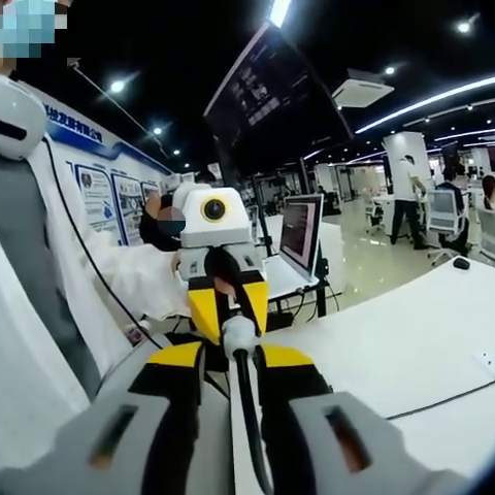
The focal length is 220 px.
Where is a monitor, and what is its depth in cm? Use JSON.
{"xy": [302, 211], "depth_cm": 67.1}
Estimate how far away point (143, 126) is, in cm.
298.5
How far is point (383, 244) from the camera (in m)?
3.164
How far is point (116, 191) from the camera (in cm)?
234.1
